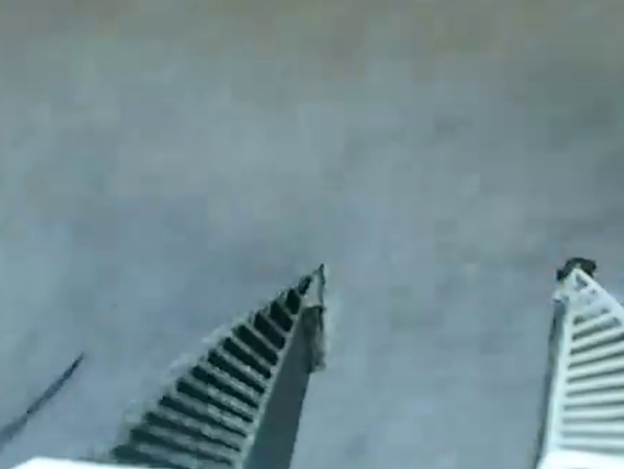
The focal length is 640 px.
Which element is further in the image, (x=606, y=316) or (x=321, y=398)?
(x=321, y=398)

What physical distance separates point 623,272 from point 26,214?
259mm

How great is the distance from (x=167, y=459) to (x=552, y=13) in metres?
0.30

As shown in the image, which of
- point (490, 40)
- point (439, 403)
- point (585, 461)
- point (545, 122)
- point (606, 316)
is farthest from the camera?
point (490, 40)

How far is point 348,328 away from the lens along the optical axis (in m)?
0.25

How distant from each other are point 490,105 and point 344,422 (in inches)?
6.20

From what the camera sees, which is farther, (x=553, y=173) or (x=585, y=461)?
(x=553, y=173)

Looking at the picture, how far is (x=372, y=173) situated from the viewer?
283 millimetres

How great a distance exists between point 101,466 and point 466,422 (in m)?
0.17

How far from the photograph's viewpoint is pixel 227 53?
33.5 cm

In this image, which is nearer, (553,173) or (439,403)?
(439,403)

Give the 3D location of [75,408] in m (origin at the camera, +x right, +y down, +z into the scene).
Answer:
(-0.089, 0.065, 0.251)

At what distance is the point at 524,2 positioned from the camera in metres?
0.32

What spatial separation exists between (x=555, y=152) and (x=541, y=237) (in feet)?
0.14

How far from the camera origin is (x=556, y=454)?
0.08 meters

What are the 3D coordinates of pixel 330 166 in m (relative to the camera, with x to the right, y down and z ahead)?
(0.008, -0.031, 0.289)

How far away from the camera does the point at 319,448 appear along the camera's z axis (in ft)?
0.75

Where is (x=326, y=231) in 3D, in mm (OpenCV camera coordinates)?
(6, -1, 272)

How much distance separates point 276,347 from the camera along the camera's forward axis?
11.2 cm

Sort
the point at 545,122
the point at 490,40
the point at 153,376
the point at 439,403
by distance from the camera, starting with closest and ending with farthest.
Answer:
the point at 439,403 → the point at 153,376 → the point at 545,122 → the point at 490,40

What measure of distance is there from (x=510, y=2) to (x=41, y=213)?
0.25 meters

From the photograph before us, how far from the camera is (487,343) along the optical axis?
0.780 feet

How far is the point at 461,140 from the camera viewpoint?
0.935 feet
